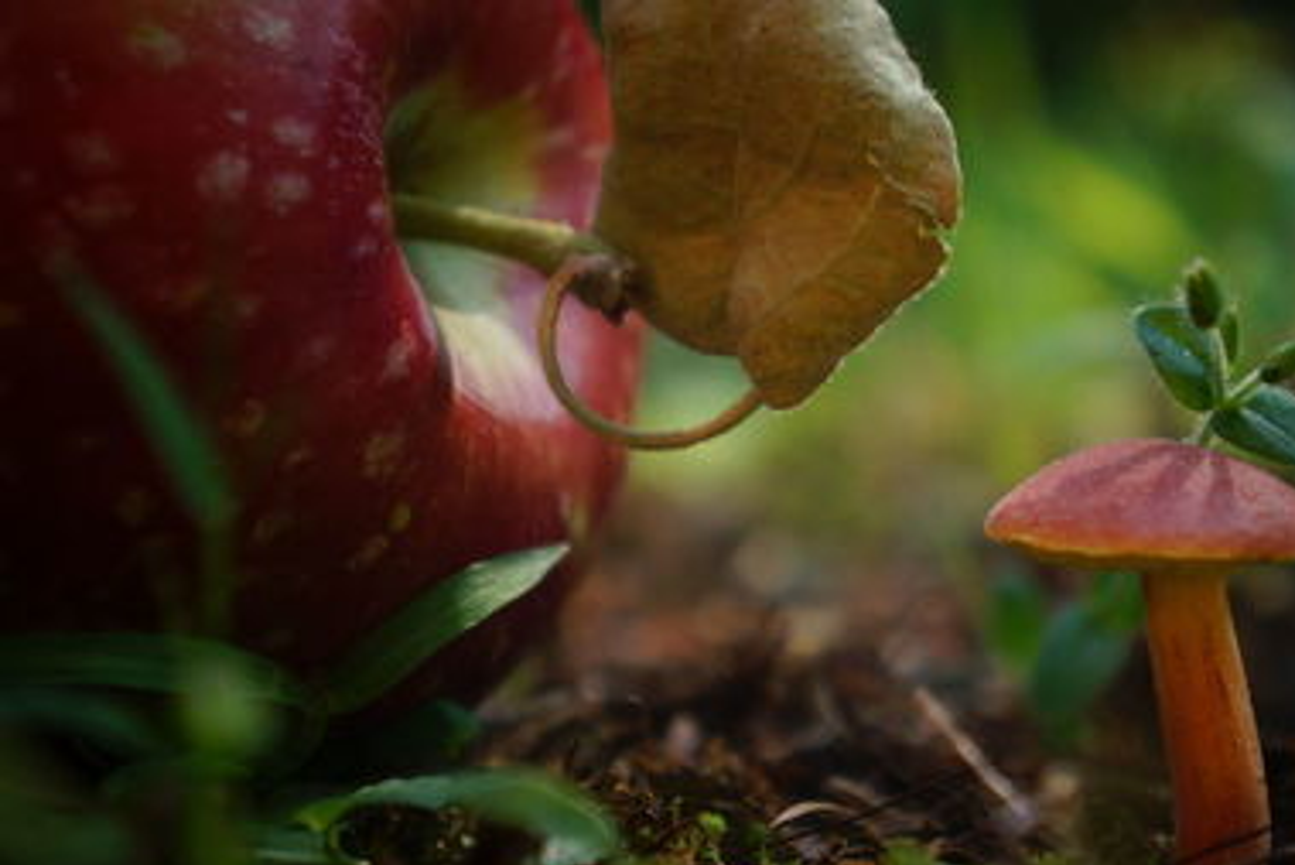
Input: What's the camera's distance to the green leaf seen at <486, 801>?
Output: 19.5cm.
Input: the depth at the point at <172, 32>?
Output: 20.9cm.
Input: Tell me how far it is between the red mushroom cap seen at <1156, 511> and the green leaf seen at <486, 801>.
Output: 5.4cm.
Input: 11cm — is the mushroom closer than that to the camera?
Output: No.
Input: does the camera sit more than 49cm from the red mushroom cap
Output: No.
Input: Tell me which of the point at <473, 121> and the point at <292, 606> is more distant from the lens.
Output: The point at <473, 121>.
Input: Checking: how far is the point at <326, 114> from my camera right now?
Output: 21.7cm.
